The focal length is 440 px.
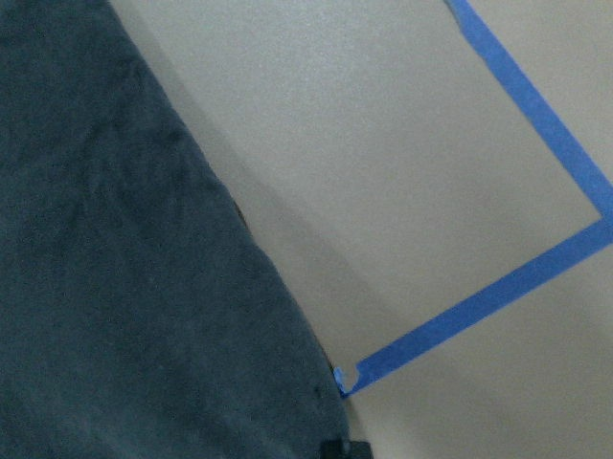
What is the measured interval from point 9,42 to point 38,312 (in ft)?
0.482

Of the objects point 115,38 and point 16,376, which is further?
point 115,38

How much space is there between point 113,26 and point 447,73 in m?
0.171

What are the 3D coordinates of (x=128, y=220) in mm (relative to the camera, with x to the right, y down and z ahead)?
(-86, -4, 213)

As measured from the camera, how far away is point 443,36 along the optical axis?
19.5cm

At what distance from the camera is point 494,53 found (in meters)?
0.189

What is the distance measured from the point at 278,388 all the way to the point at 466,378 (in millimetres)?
76

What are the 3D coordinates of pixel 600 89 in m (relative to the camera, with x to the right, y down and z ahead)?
(0.119, -0.057, 0.180)

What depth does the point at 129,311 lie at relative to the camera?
0.205 metres

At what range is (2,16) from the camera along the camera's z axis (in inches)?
9.40

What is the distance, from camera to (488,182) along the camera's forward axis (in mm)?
184

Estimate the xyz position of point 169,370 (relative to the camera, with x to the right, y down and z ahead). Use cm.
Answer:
(-6.1, 6.3, 19.4)

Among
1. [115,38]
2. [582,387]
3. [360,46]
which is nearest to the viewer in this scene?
[582,387]

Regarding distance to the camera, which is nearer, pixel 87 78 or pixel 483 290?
pixel 483 290

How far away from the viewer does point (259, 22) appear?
215mm

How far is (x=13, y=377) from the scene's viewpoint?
0.683ft

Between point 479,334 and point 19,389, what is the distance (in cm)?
20.9

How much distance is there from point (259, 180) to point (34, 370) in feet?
0.455

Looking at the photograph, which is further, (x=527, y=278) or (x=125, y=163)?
(x=125, y=163)

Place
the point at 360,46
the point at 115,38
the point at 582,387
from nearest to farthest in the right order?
the point at 582,387, the point at 360,46, the point at 115,38

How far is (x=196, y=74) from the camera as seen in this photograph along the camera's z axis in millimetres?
219

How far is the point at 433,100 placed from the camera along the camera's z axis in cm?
19.3

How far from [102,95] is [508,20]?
0.646ft
